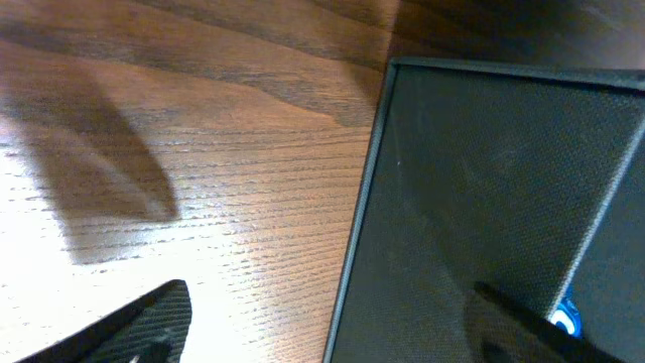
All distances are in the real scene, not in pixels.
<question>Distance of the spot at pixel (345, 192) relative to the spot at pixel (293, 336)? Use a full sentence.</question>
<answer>From the spot at pixel (293, 336) to the spot at pixel (345, 192) it is 77 mm.</answer>
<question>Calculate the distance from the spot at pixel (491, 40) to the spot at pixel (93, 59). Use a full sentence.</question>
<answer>The spot at pixel (491, 40) and the spot at pixel (93, 59) are 152 mm apart.</answer>
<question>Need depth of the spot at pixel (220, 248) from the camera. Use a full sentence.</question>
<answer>The depth of the spot at pixel (220, 248) is 123 mm.</answer>
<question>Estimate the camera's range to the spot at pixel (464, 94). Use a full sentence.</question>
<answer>The camera is separated from the spot at pixel (464, 94) by 98 mm.</answer>
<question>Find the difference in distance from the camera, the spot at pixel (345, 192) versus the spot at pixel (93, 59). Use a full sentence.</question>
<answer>The spot at pixel (345, 192) is more remote from the camera than the spot at pixel (93, 59) by 55 mm.</answer>
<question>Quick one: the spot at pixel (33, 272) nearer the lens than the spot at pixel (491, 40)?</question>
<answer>yep</answer>
